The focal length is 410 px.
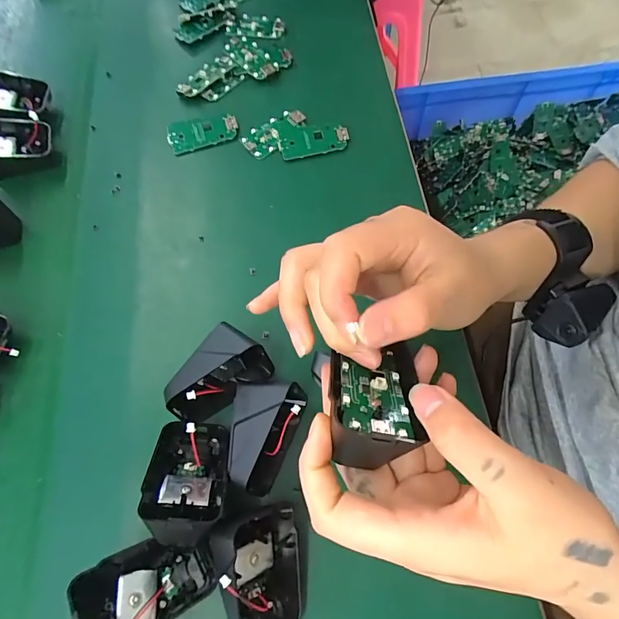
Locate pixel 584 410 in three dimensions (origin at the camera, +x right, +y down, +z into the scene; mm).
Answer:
(211, 78, 317)

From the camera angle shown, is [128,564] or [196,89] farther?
[196,89]

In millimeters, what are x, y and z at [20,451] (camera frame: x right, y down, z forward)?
(-201, 98, 288)

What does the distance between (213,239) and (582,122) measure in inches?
31.72

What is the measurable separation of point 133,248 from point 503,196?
655 millimetres

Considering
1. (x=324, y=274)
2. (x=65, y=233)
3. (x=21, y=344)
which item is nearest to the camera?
(x=324, y=274)

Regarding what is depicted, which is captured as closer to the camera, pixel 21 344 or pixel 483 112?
pixel 21 344

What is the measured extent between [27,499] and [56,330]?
11.9 centimetres

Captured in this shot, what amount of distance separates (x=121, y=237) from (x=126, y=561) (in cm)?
23.6

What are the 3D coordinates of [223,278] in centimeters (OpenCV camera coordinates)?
(-7.1, -2.6, 33.8)

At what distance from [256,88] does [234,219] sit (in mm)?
153

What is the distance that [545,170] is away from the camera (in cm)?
76.3

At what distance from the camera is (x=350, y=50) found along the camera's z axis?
426mm

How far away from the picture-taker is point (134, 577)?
0.773ft

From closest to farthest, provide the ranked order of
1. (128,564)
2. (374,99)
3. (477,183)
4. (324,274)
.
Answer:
1. (324,274)
2. (128,564)
3. (374,99)
4. (477,183)

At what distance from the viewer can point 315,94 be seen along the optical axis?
1.320ft

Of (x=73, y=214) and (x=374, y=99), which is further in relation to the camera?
(x=374, y=99)

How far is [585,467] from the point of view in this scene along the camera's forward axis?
1.036 ft

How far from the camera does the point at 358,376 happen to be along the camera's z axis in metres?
0.20

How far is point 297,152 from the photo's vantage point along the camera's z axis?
375mm

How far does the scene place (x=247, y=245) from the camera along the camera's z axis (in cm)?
34.9

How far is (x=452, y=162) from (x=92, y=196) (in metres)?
0.66

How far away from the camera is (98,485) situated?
0.938ft
